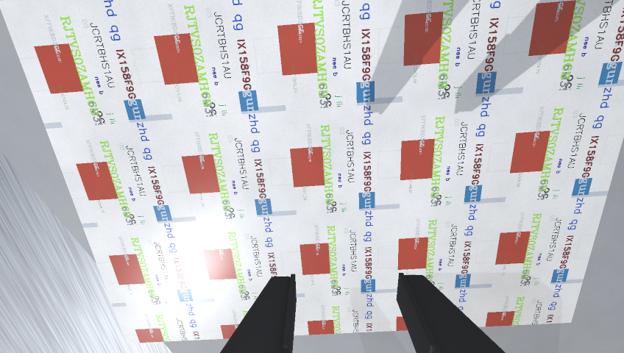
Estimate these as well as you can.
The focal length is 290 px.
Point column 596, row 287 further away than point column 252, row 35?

Yes

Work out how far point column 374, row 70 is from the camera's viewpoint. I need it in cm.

13.7 centimeters

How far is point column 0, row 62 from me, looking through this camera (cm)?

13.8 centimeters

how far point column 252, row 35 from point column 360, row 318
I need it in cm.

17.8 centimeters

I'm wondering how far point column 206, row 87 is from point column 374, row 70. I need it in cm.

8.3 centimeters

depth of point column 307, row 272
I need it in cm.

17.5 centimeters

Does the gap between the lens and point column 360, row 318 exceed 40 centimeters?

No

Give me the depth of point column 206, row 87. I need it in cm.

14.0 centimeters

